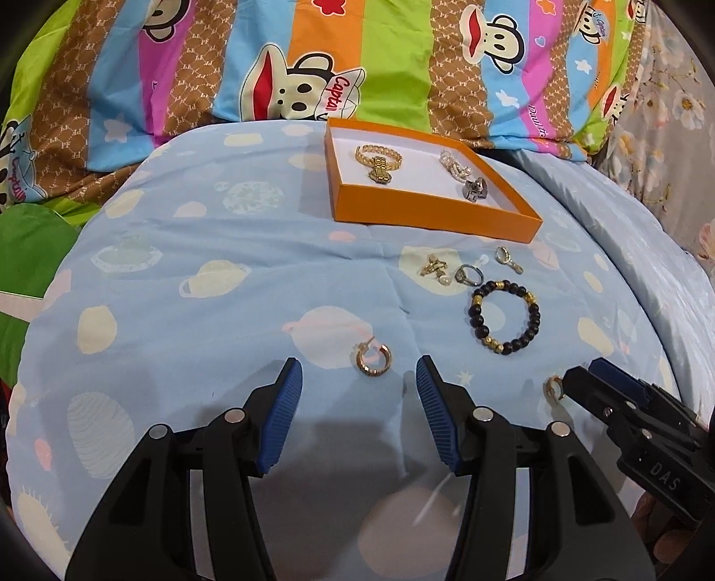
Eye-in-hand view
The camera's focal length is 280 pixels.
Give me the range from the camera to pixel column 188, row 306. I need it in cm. about 13.5 cm
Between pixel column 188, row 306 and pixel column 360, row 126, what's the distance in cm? about 31.7 cm
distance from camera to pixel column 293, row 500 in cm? about 8.7 cm
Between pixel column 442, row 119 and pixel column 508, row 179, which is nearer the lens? pixel column 508, row 179
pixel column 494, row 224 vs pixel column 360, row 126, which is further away pixel column 360, row 126
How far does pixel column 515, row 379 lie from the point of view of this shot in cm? about 14.1 cm
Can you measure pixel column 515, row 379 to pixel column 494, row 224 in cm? about 14.5 cm
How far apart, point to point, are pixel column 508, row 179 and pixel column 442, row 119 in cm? about 18.4 cm
